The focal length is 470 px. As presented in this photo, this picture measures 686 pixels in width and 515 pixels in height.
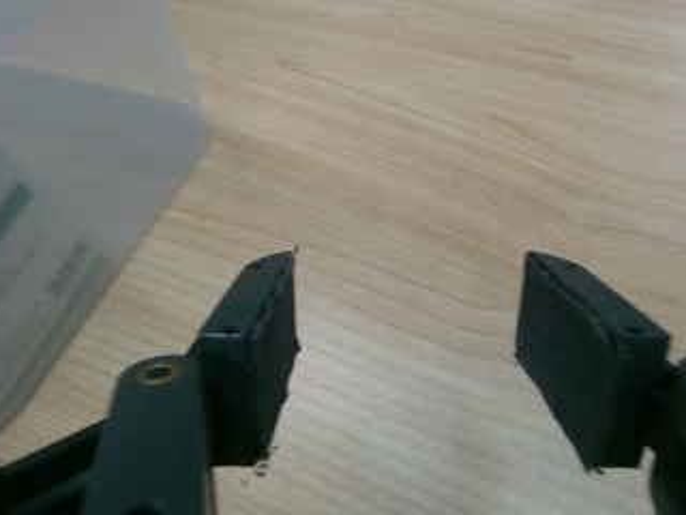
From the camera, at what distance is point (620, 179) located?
0.189 metres

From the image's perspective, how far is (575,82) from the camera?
22.2cm

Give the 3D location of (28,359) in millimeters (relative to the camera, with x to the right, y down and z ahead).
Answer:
(-105, 34, 160)

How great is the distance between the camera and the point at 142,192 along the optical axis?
0.597 feet

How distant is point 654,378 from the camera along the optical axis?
67 mm

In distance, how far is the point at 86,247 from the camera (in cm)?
16.7

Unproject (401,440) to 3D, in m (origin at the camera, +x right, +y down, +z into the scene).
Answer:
(0.019, 0.057, 0.145)

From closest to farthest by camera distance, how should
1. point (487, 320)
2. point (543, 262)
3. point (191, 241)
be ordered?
point (543, 262) < point (487, 320) < point (191, 241)

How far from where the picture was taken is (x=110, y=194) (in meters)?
0.168

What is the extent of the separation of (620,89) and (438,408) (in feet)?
0.591

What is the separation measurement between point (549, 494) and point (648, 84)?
0.644 ft

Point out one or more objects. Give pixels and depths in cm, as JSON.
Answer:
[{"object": "box", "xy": [31, 204], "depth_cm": 14.2}]

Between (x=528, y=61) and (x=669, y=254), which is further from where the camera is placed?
(x=528, y=61)

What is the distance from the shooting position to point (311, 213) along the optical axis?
0.194 metres

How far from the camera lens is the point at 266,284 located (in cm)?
8.8

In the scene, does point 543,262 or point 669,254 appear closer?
point 543,262

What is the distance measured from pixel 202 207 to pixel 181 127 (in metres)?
0.033

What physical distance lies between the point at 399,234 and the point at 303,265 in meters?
0.040
